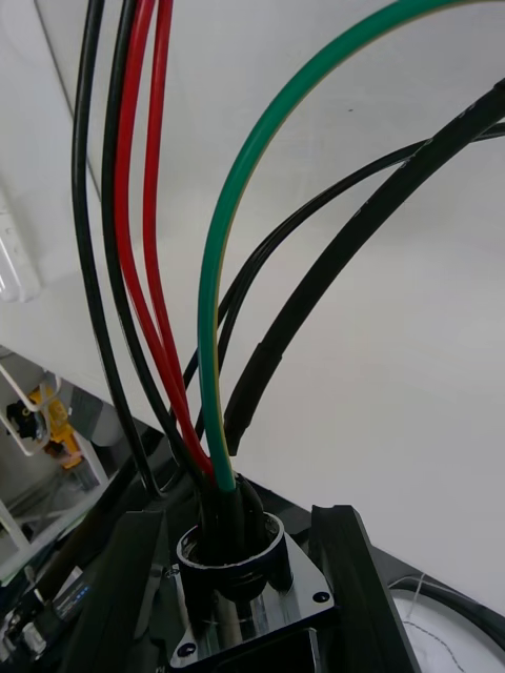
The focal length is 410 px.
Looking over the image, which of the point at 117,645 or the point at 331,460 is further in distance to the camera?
the point at 331,460

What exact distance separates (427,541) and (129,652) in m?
0.28

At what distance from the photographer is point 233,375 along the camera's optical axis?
34.9 centimetres

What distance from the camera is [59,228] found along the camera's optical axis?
36.2cm

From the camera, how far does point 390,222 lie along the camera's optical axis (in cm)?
20.7

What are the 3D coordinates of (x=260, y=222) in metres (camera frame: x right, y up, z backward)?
(0.007, 0.071, -0.259)

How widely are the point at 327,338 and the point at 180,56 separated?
192 mm

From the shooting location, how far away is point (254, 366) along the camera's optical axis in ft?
0.29

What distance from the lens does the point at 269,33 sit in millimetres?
202

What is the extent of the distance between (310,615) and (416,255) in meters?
0.17

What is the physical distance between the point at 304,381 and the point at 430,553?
0.15m

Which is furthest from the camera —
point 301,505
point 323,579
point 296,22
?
point 301,505

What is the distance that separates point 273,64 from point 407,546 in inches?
12.96

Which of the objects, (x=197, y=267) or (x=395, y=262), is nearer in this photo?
(x=395, y=262)

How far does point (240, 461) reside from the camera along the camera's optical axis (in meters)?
0.40

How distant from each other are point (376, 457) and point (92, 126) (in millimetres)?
322

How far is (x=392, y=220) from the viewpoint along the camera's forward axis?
0.21 meters

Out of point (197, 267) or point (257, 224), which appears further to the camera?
point (197, 267)

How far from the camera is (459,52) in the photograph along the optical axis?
0.523ft

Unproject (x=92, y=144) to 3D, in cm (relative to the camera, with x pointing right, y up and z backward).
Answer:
(-12.3, 14.9, -32.0)

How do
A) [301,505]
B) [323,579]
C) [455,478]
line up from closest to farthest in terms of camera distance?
[323,579]
[455,478]
[301,505]

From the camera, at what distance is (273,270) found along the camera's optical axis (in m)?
0.27

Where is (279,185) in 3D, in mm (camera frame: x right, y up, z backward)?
(18, 87, -238)
